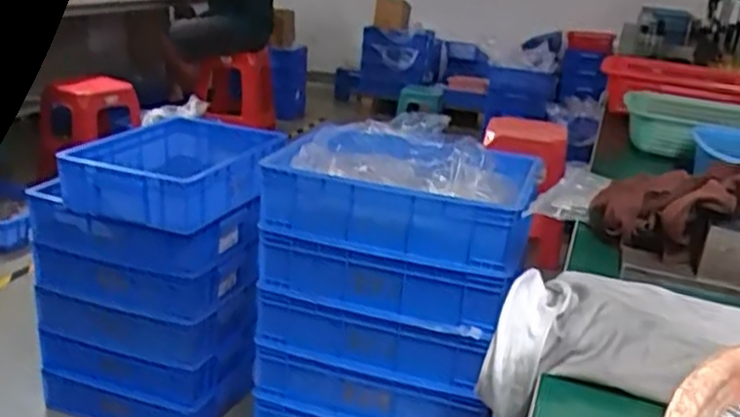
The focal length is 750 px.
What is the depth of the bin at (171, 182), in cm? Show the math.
Edges: (56, 156), (259, 186)
Actual span ≈ 39.7 cm
Apparent span = √((259 - 56)² + (186 - 156)²) = 205 px
Distance = focal length × actual span / apparent span = 750 × 39.7 / 205 = 145.2 cm
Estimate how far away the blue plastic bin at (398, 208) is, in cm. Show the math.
Edges: (261, 168), (530, 218)
Actual span ≈ 42.7 cm
Apparent span = √((530 - 261)² + (218 - 168)²) = 274 px
Distance = focal length × actual span / apparent span = 750 × 42.7 / 274 = 116.9 cm
